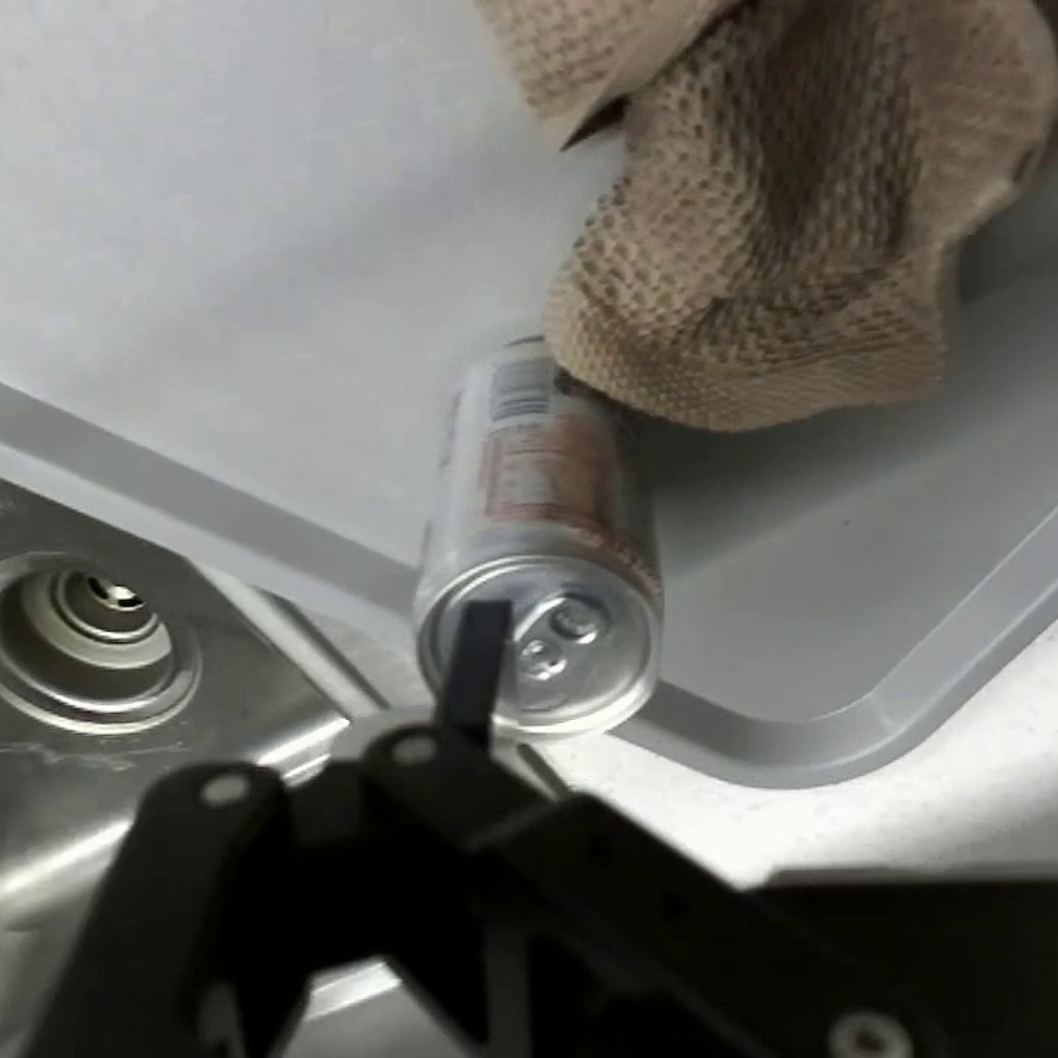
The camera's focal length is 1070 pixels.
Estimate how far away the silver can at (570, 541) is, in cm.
24.2
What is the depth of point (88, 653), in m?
0.58
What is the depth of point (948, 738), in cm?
40.3
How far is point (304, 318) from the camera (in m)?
0.30
